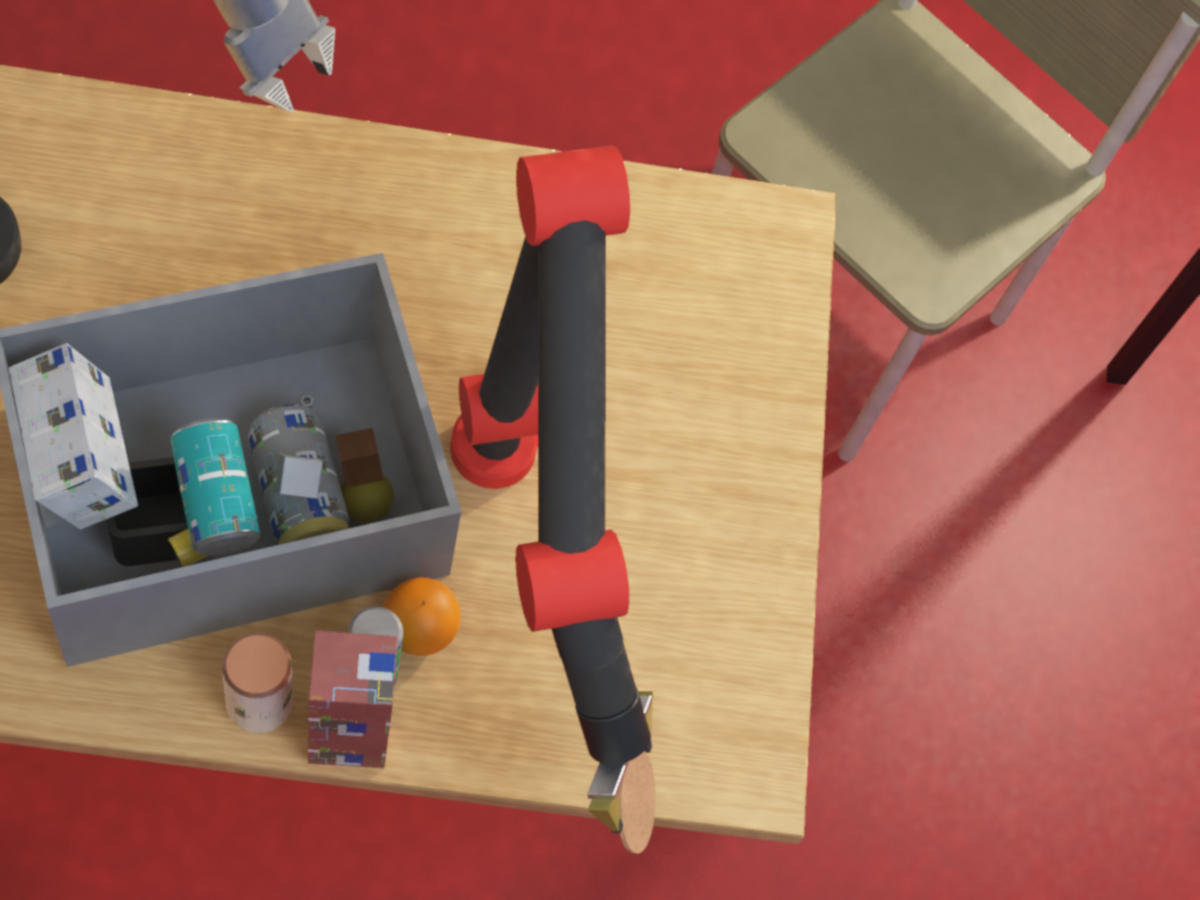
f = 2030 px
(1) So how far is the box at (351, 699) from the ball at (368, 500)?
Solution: 31 centimeters
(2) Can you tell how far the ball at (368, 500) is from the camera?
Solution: 210 centimeters
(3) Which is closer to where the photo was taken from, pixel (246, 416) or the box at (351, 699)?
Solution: the box at (351, 699)
